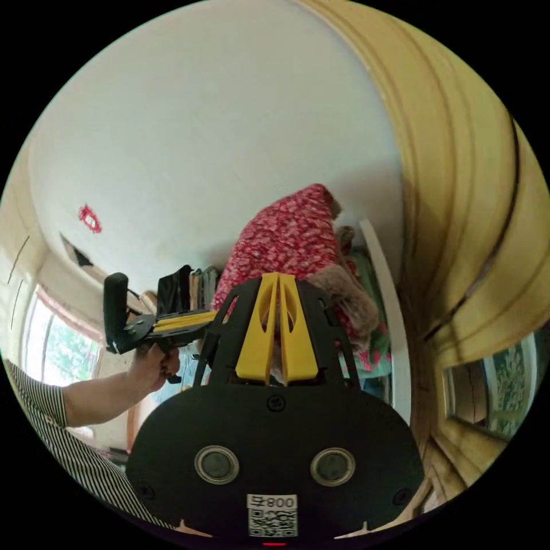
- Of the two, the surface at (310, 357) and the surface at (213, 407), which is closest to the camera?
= surface at (213, 407)
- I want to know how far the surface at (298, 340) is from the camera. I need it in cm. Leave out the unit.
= 7.2
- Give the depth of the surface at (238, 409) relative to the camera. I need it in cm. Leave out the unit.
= 4.2
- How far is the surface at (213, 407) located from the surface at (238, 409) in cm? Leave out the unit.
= 0.8
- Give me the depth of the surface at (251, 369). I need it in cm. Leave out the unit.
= 6.0
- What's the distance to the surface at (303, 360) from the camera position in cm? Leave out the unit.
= 6.5
